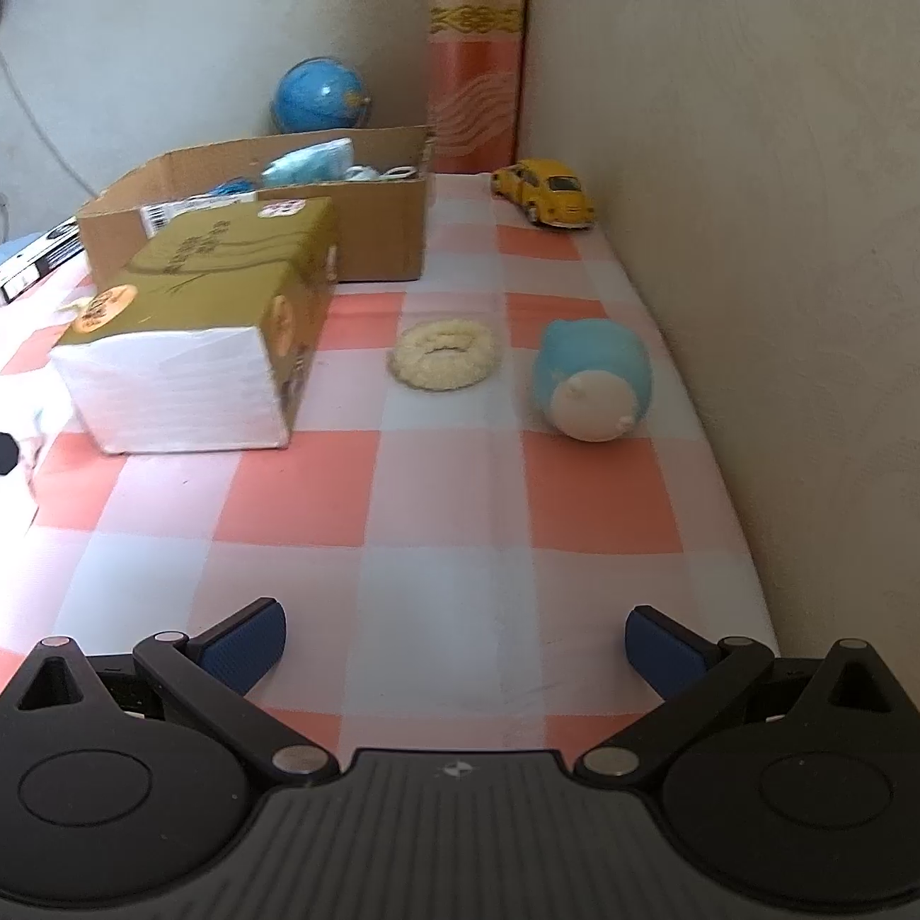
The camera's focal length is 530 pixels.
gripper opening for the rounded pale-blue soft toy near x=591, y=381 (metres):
0.045
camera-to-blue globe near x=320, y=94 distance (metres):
0.811
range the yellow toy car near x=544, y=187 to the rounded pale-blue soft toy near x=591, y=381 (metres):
0.247
